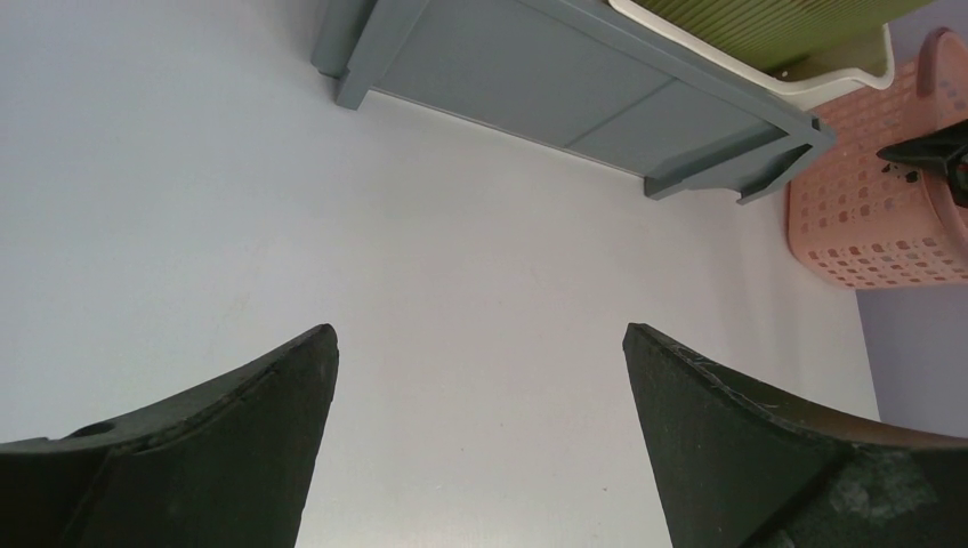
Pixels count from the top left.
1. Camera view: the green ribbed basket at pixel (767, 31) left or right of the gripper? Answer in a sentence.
With the gripper as reference, the green ribbed basket sits to the right.
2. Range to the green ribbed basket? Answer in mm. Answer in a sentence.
The distance from the camera to the green ribbed basket comes out to 320 millimetres.
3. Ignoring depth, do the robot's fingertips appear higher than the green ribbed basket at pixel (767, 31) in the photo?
No.
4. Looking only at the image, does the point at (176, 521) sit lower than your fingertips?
Yes.
